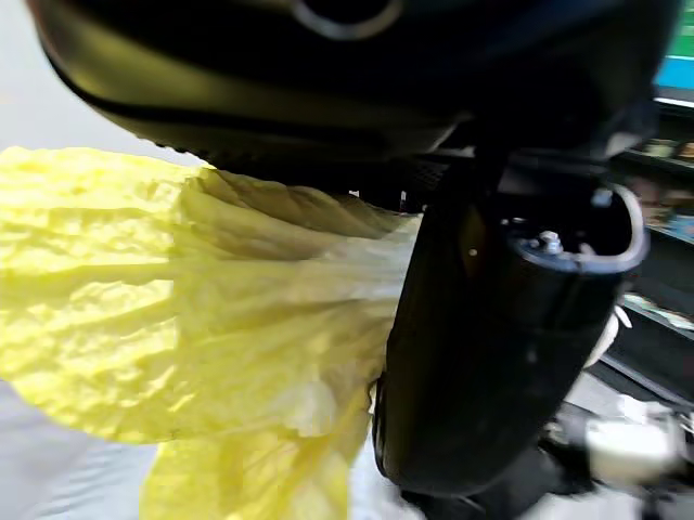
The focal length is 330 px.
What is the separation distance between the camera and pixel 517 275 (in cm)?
5.2

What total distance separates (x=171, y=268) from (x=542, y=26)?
110mm

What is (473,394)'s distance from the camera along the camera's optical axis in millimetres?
63

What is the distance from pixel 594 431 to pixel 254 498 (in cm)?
29.9

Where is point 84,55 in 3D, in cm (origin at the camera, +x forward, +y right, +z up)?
(4.4, -3.8, 2.9)

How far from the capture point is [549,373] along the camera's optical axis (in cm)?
6.0

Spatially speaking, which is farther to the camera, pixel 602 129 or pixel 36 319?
pixel 36 319

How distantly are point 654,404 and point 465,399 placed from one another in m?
0.347

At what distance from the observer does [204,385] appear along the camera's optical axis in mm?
103

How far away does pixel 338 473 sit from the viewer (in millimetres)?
106

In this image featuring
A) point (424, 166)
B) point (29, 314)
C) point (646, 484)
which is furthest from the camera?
point (646, 484)

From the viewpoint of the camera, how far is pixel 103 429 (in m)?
0.101

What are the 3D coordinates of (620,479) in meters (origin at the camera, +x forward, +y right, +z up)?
(0.269, 0.211, -0.172)

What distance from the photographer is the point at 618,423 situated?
287 millimetres

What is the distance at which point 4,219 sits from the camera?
105 mm

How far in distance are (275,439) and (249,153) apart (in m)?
0.091

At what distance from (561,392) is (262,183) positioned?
8.7 centimetres

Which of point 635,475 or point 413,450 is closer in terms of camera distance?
point 413,450

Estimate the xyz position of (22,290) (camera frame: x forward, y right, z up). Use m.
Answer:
(0.104, -0.109, -0.006)

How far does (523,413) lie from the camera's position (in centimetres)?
6.5

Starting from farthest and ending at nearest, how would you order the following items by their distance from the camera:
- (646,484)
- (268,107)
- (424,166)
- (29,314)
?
(646,484) > (29,314) > (424,166) > (268,107)
